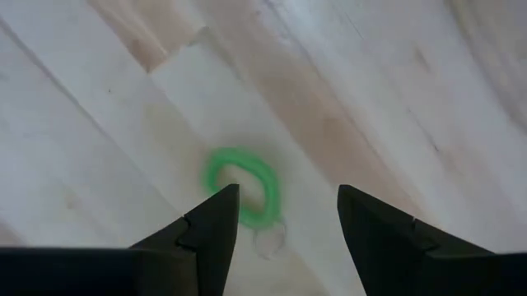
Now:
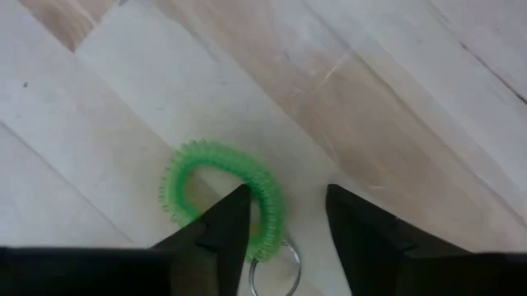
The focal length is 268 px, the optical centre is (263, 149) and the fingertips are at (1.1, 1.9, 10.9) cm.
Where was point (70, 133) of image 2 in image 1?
[138, 130]
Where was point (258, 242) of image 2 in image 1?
[262, 218]
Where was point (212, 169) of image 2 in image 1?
[234, 167]
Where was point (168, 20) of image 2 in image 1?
[218, 61]
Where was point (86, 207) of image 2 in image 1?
[146, 184]
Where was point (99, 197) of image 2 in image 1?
[156, 178]
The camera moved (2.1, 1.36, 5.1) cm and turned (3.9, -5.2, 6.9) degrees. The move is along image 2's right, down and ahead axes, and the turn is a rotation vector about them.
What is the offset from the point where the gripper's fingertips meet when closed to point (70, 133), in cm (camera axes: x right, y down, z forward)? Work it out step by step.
In image 1: (138, 130)
Lens distortion: small
With the camera's turn undone = (138, 130) rotated by (-3.9, 5.2, -6.9) degrees = (166, 162)
Disparity in x = 166 - 70 = 96 px
Pixels from centre = 166 - 263 = -97 px
Depth = (focal length · move right - pixels from centre · move ahead) / disparity = (268 · 2.1 - (-97) · 5.1) / 96 = (562.8 - (-494.7)) / 96 = 1057.5 / 96 = 11.0 cm
Right of the camera = (x - centre x) · depth / focal length = (70 - 263) · 11.0 / 268 = -7.9 cm
Down from the camera = (y - centre y) · depth / focal length = (133 - 149) · 11.0 / 268 = -0.7 cm
From the fingertips = (right, down, depth) - fingertips = (-7.9, -0.7, 11.0) - (1.1, 1.9, 10.9) = (-9.0, -2.6, 0.1) cm
Between the fingers? no
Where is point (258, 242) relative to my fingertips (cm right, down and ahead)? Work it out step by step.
In image 1: (262, 218)
Lens distortion: small
With the camera's turn undone = (262, 218) rotated by (-3.9, 5.2, -6.9) degrees = (296, 236)
Disparity in x = 296 - 258 = 38 px
Pixels from centre = 296 - 263 = 33 px
Depth = (focal length · move right - pixels from centre · move ahead) / disparity = (268 · 2.1 - 33 · 5.1) / 38 = (562.8 - 168.3) / 38 = 394.5 / 38 = 10.4 cm
Right of the camera = (x - centre x) · depth / focal length = (258 - 263) · 10.4 / 268 = -0.2 cm
Down from the camera = (y - centre y) · depth / focal length = (242 - 149) · 10.4 / 268 = 3.6 cm
From the fingertips = (right, down, depth) - fingertips = (-0.2, 3.6, 10.4) - (1.1, 1.9, 10.9) = (-1.3, 1.7, -0.5) cm
Between the fingers? maybe
